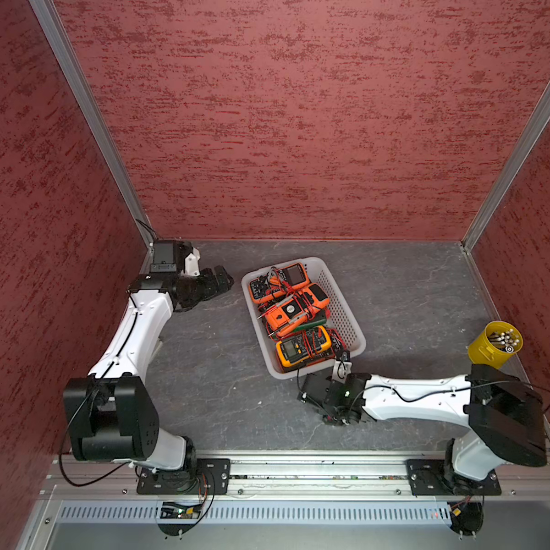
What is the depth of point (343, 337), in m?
0.947
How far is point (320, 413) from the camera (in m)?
0.664
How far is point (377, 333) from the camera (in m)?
0.999
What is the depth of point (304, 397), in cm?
64.9
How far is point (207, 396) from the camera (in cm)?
87.7
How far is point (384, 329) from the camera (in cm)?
100.6
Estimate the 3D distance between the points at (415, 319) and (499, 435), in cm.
62.4
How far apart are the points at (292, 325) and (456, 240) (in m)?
0.790
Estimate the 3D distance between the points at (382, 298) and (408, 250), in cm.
24.7
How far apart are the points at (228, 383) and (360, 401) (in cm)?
44.2
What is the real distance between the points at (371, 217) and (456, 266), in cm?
34.9
